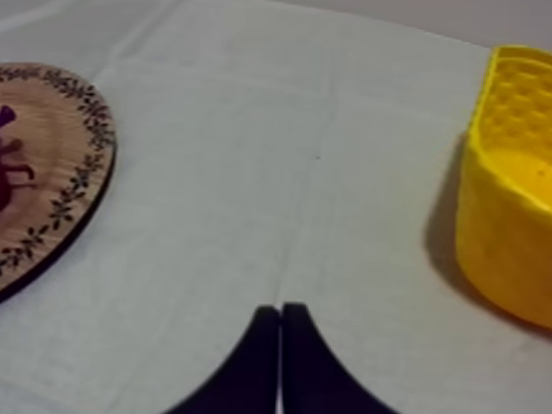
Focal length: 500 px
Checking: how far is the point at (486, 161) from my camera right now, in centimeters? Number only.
24.8
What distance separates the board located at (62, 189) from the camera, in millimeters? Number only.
335
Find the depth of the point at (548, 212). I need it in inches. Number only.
8.9
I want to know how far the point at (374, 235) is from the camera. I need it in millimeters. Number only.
346
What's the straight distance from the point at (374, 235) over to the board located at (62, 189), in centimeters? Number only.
22.8
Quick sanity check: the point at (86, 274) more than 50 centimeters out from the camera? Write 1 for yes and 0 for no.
0
